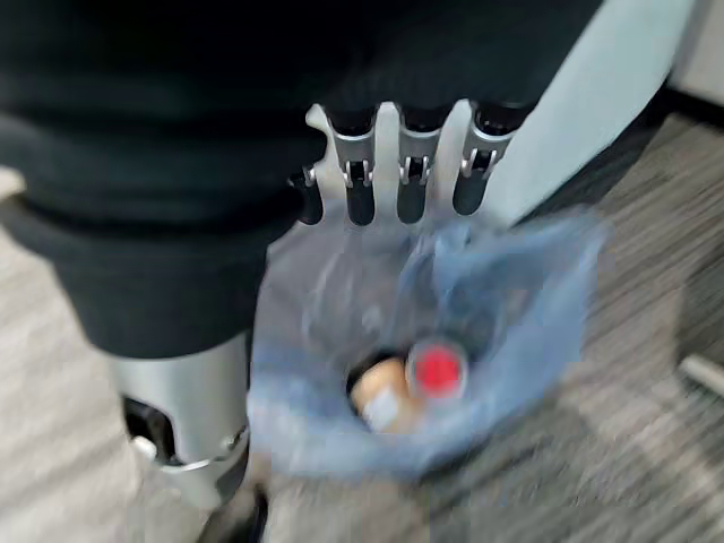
**What's the distance to the point at (178, 125) from the camera position? In cm, please. Answer in a sentence.**
The picture puts the point at (178, 125) at a depth of 5 cm.

**Find which of the point at (239, 335) and the point at (592, 195) lies farther from the camera. Answer in a sentence.**
Seen from the camera, of the point at (239, 335) and the point at (592, 195) the further one is the point at (592, 195).

**Which object has the greater depth, the point at (200, 306) or the point at (214, 438)? Answer in a sentence.**
Out of the point at (200, 306) and the point at (214, 438), the one further from the camera is the point at (214, 438).

**ok so the point at (246, 386) and the point at (371, 92), which one is further away from the camera in this shot
Answer in a sentence.**
Between the point at (246, 386) and the point at (371, 92), the one lying at greater depth is the point at (246, 386).

**How far off is the point at (371, 92) from the point at (200, 306)? In cm, please. Answer in a sentence.**
From the point at (200, 306) to the point at (371, 92) it is 5 cm.

